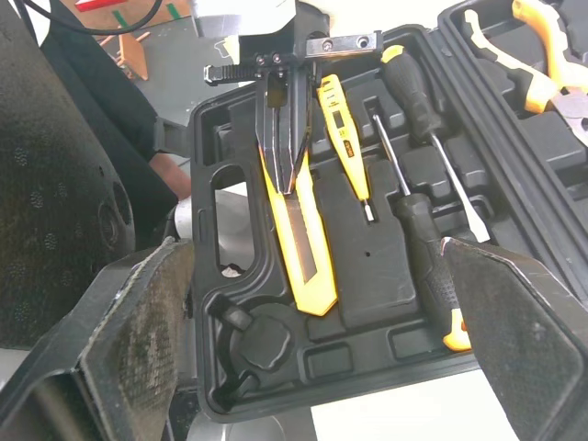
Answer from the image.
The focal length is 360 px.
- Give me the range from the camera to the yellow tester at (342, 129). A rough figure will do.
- about 9 inches
